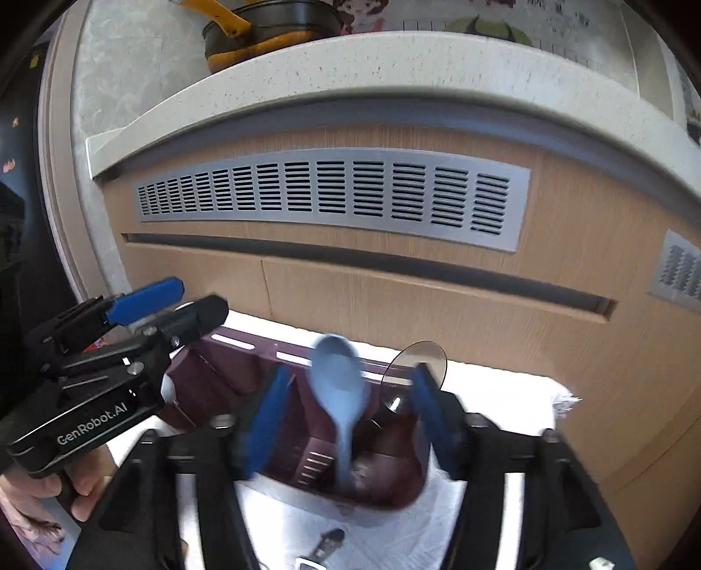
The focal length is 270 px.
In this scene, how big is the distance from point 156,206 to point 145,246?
0.128 m

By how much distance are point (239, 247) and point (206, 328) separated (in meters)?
0.252

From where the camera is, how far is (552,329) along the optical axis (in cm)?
23.8

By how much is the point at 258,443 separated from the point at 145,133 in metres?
0.429

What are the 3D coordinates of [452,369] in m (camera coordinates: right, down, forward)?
(0.123, 0.085, 0.295)

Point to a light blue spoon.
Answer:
(340, 395)

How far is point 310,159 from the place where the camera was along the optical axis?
0.789 feet

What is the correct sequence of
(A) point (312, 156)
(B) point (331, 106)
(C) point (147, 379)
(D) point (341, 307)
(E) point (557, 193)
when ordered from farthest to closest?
(D) point (341, 307), (A) point (312, 156), (B) point (331, 106), (E) point (557, 193), (C) point (147, 379)

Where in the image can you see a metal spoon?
(414,360)

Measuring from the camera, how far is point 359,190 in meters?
0.243

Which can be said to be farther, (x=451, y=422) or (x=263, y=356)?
(x=263, y=356)

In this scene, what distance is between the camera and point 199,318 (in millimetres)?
122

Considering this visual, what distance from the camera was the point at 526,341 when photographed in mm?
259

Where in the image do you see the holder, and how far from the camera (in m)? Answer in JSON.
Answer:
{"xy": [227, 378], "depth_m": 0.207}

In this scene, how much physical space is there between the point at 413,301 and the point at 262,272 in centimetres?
19.8

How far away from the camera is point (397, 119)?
0.194 m

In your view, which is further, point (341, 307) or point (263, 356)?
point (341, 307)

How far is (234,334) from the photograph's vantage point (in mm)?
202

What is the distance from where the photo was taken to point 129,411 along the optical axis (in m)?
0.067

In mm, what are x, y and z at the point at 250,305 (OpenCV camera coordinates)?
(-148, 11, 389)
